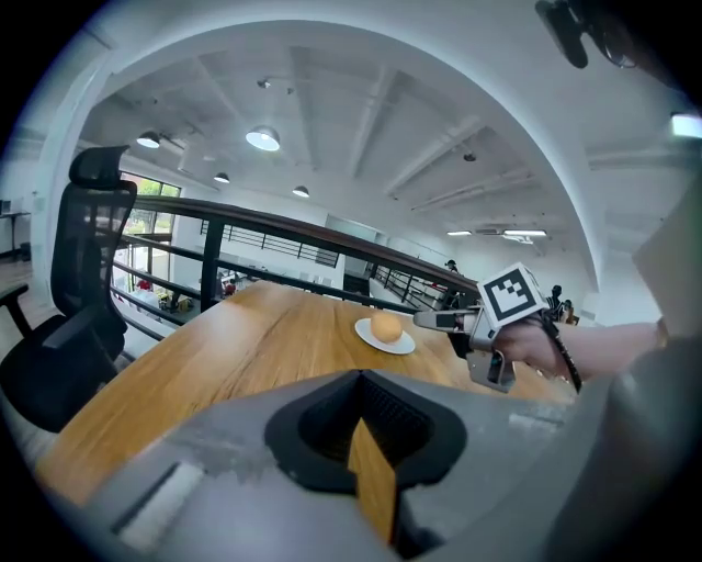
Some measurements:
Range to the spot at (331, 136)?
I'd say 338.2 cm.
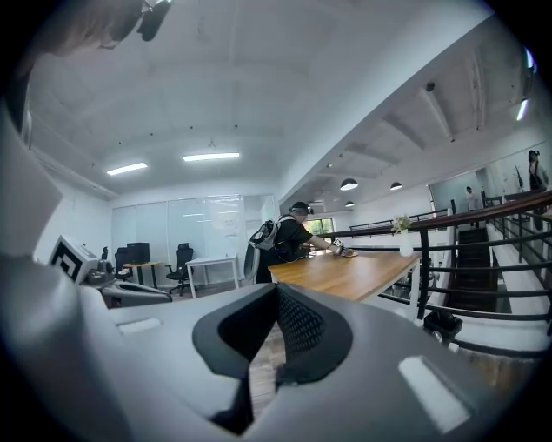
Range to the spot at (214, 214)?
I'd say 357.5 cm.
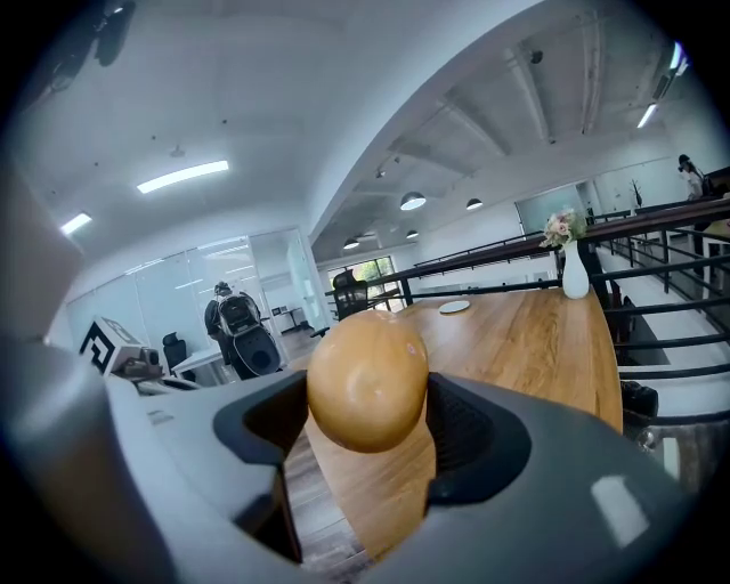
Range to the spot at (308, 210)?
I'd say 305.1 cm.
